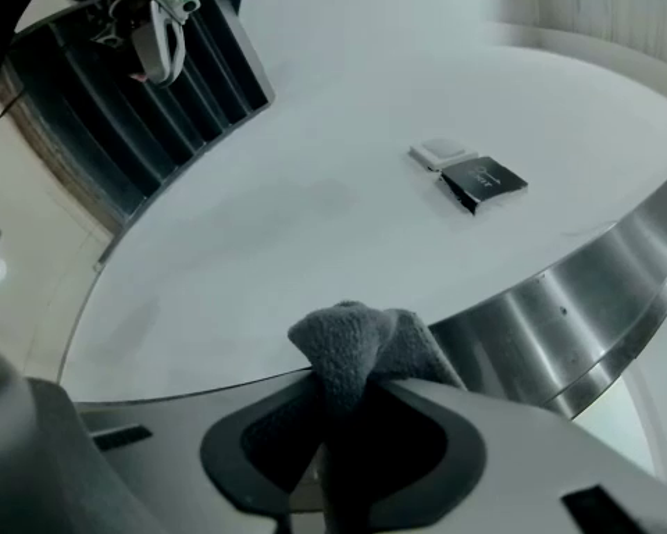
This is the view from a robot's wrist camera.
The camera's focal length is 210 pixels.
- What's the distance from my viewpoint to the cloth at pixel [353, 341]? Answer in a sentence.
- It's 9.1 cm away.
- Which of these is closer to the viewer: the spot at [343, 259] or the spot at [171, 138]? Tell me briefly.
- Looks like the spot at [343, 259].
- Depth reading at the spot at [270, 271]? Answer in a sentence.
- Its depth is about 25.2 cm.
